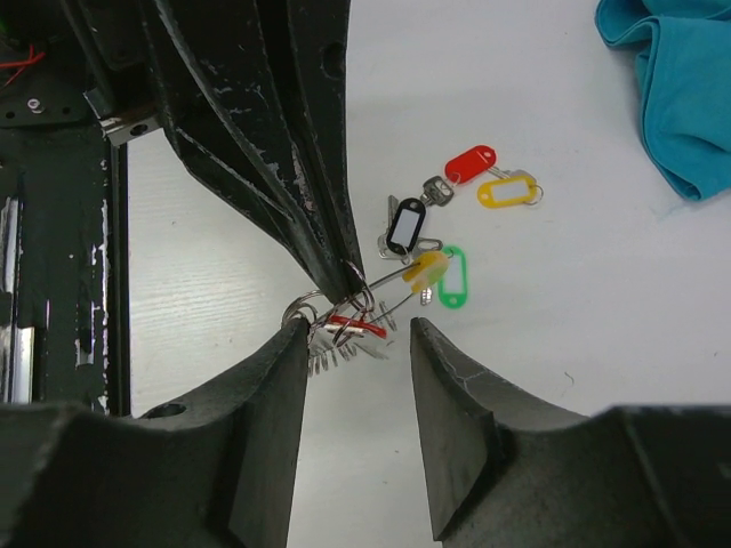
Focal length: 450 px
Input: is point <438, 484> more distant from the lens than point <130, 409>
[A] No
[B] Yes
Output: A
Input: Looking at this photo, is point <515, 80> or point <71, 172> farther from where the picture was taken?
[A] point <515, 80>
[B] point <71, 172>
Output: A
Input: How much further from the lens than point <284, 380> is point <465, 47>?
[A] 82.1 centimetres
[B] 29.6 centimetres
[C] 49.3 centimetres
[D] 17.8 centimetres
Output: B
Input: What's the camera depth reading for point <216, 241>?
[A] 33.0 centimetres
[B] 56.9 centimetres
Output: A
